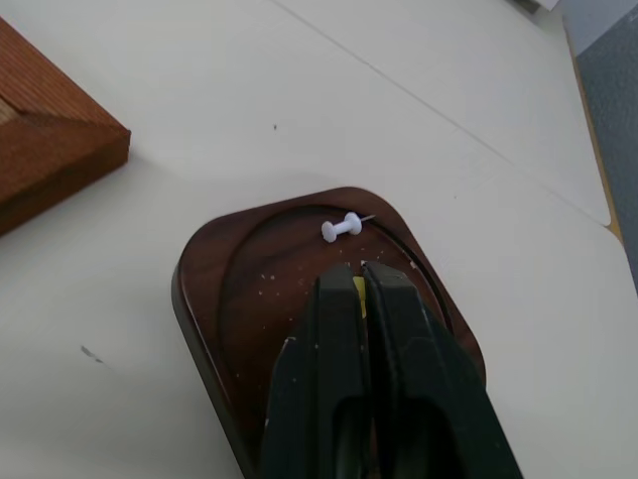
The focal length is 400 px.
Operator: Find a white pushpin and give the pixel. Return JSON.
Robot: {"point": [343, 227]}
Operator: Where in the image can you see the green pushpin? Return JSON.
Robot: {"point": null}
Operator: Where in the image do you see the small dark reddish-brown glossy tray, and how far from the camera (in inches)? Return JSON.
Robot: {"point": [239, 301], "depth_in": 4}
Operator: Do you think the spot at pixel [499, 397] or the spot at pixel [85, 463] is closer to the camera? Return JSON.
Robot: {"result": "spot at pixel [85, 463]"}
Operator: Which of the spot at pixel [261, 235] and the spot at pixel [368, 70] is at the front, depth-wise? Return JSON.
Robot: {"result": "spot at pixel [261, 235]"}
